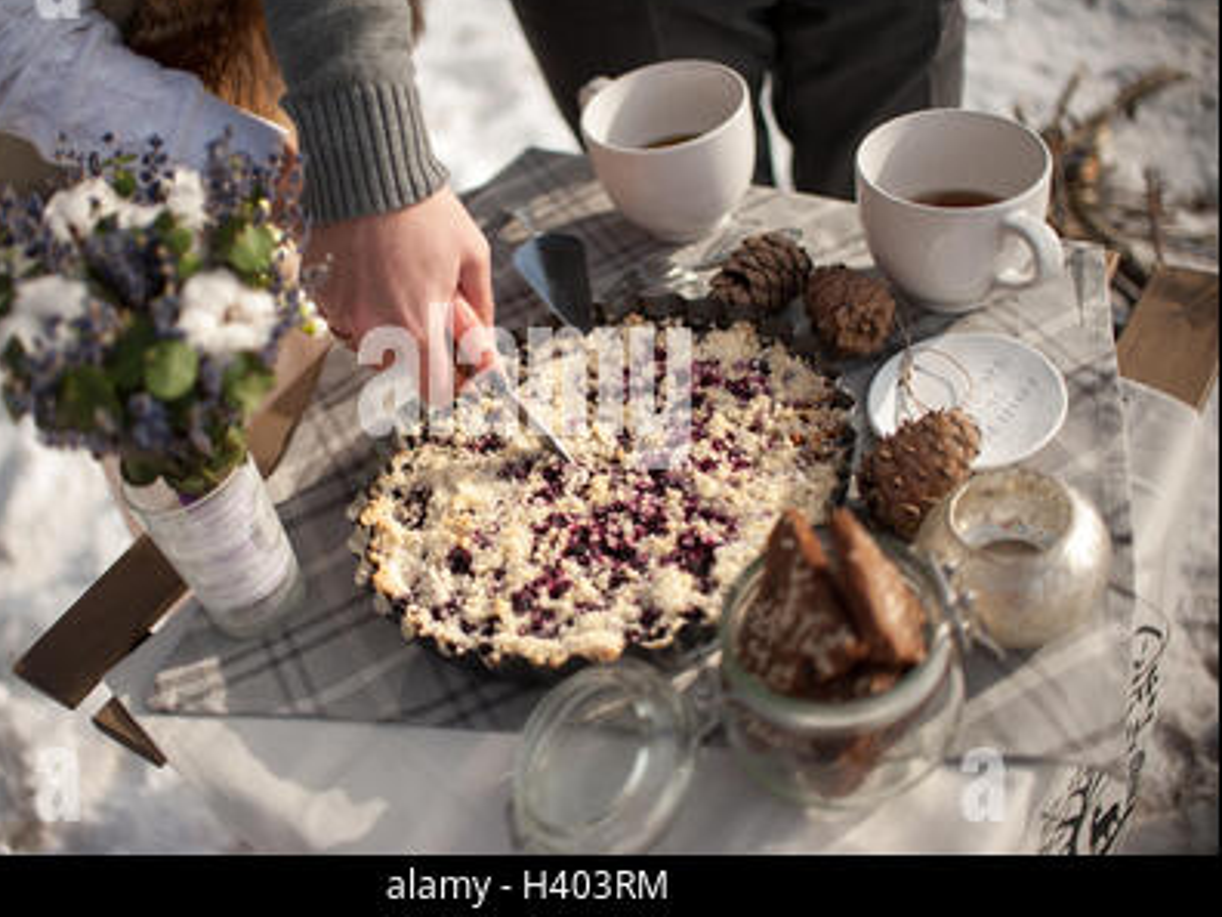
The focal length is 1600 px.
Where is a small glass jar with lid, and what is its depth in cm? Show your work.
Pixel: (779, 739)
Endpoints: (513, 782), (964, 680)
Apparent size = √((964 - 513)² + (782 - 680)²) = 462 px
Actual size ≈ 22.0 cm
Distance = focal length × actual size / apparent size = 1600 × 22.0 / 462 = 76.2 cm
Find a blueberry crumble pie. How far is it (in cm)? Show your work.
Pixel: (600, 510)
Endpoints: (378, 591), (847, 412)
Apparent size = √((847 - 378)² + (591 - 412)²) = 502 px
Actual size ≈ 27.7 cm
Distance = focal length × actual size / apparent size = 1600 × 27.7 / 502 = 88.3 cm
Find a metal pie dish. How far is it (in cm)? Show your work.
Pixel: (646, 646)
Endpoints: (405, 634), (813, 344)
Apparent size = √((813 - 405)² + (634 - 344)²) = 501 px
Actual size ≈ 25.5 cm
Distance = focal length × actual size / apparent size = 1600 × 25.5 / 501 = 81.4 cm
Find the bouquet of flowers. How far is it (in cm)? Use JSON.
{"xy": [131, 307], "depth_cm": 71.0}
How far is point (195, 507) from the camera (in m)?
0.81
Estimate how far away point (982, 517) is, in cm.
79.7
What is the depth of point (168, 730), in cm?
85.9
